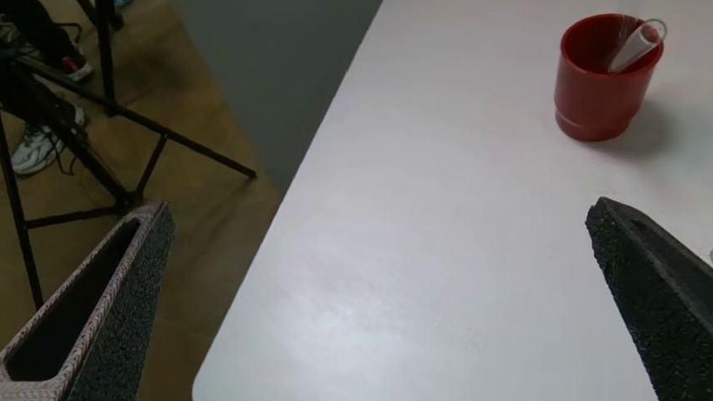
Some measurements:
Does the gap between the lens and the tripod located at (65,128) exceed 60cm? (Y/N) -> Y
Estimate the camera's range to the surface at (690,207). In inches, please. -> Roughly 18.4in
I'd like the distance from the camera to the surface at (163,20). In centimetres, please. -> Roughly 224.5cm
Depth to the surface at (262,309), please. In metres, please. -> Roughly 0.491m
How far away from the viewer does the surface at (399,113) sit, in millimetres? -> Roughly 593mm
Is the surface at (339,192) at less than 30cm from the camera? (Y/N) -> N
